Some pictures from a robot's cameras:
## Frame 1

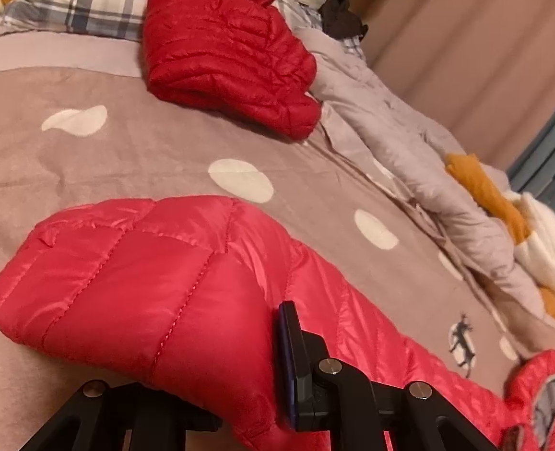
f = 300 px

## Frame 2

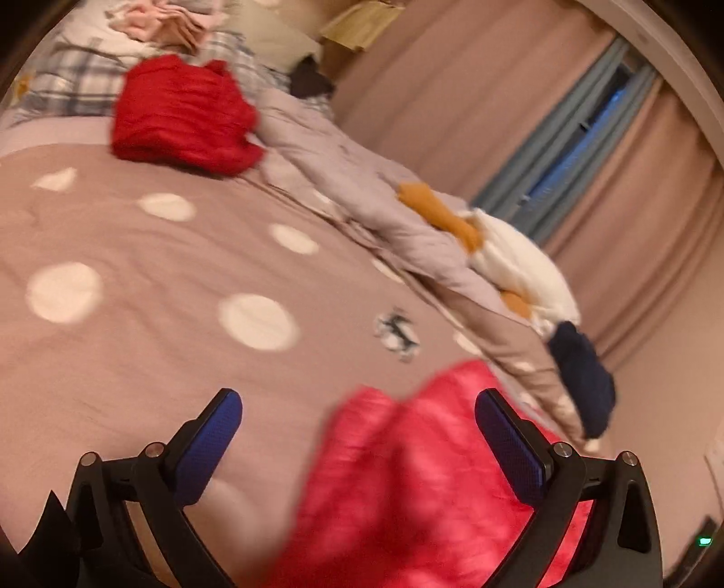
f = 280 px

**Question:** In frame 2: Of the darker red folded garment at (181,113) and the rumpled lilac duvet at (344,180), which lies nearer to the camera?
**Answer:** the darker red folded garment

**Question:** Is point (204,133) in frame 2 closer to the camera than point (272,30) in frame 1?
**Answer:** yes

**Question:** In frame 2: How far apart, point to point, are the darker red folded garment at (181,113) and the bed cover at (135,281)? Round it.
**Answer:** approximately 33 cm

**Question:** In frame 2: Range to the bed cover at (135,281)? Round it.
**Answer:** approximately 18 cm

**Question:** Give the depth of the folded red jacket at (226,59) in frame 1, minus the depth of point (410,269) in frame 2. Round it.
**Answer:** -19 cm

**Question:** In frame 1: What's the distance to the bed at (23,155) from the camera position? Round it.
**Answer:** approximately 16 cm

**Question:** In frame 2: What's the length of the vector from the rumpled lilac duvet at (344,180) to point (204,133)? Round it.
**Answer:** approximately 34 cm

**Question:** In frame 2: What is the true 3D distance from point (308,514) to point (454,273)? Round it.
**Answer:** approximately 47 cm

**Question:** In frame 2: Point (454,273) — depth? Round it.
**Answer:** approximately 51 cm

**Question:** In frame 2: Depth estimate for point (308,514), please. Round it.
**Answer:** approximately 14 cm

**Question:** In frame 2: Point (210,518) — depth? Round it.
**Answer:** approximately 11 cm

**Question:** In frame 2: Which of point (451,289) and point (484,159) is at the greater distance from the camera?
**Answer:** point (484,159)

